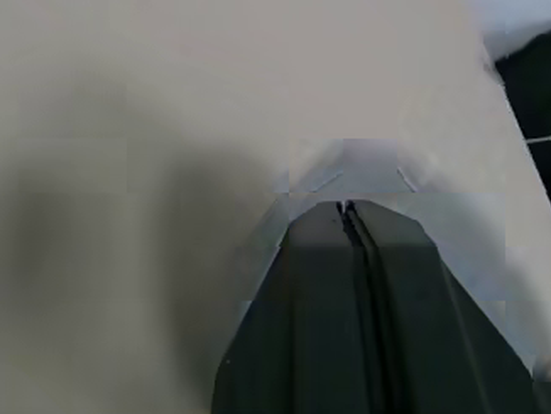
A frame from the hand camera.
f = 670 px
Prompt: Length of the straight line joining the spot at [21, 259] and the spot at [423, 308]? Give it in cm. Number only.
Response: 10.4

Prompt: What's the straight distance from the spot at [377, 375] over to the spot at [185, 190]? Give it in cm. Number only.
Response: 14.2

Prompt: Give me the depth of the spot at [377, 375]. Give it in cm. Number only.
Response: 6.4

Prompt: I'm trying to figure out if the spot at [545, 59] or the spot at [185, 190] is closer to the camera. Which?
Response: spot at [185, 190]

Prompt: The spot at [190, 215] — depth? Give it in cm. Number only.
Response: 19.7

